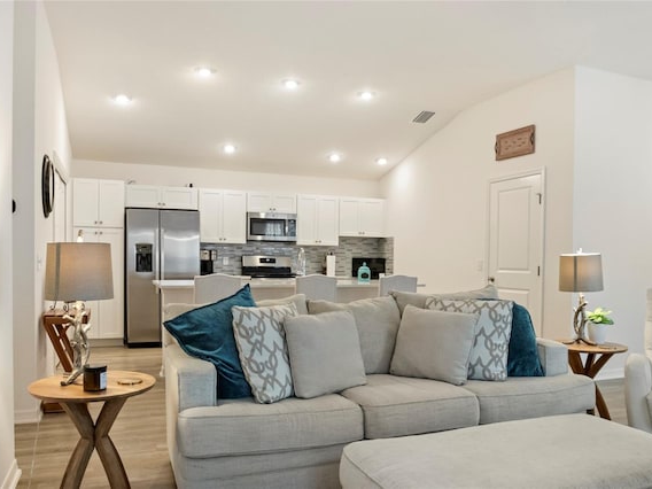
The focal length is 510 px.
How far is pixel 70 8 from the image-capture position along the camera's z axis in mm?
3991

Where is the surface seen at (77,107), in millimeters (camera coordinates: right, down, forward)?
(-2739, -1513, 5634)

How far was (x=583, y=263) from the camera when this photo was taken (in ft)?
11.6

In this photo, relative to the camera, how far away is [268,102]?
18.6 ft

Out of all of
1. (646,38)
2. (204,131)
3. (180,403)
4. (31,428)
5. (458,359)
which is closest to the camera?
(180,403)

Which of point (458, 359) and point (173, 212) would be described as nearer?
point (458, 359)

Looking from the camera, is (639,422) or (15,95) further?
(15,95)

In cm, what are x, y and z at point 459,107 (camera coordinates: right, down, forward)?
(158, -162, 597)

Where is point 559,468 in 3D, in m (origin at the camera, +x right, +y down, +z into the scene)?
(0.79, 0.76, 1.70)

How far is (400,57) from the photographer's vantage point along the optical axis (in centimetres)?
476

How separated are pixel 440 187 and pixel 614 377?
2.95 meters

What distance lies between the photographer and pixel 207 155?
276 inches

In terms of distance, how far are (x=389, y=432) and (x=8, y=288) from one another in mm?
1940

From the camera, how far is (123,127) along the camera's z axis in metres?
6.10

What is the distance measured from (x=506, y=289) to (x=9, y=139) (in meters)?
4.62

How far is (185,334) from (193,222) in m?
4.38

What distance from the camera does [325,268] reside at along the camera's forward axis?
26.1 feet

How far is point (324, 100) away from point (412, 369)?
3.66 m

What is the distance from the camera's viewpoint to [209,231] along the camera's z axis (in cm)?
712

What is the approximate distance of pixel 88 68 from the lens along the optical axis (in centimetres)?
487

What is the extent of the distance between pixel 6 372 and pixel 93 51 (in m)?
3.24

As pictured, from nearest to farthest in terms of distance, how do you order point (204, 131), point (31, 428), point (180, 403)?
point (180, 403), point (31, 428), point (204, 131)
